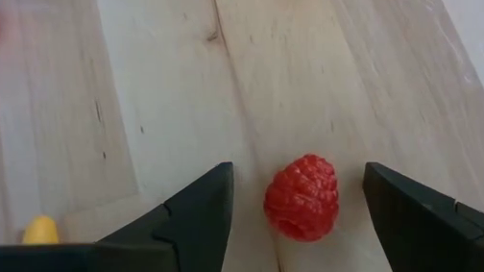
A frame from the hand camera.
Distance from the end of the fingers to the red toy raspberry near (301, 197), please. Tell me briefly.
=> Something like 1.3 cm.
